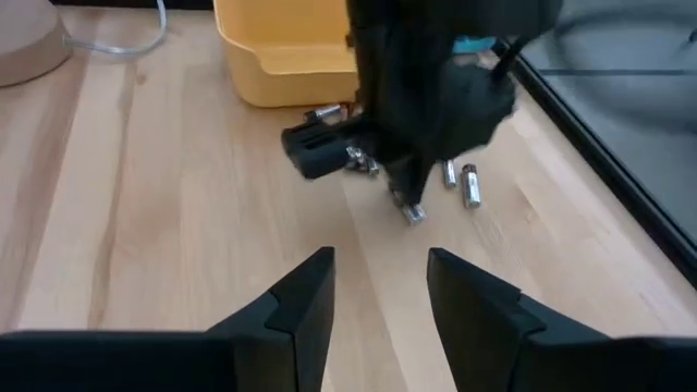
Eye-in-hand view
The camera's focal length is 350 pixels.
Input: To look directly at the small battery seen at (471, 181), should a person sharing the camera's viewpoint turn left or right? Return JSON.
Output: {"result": "right"}
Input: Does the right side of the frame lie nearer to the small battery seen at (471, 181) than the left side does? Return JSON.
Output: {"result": "yes"}
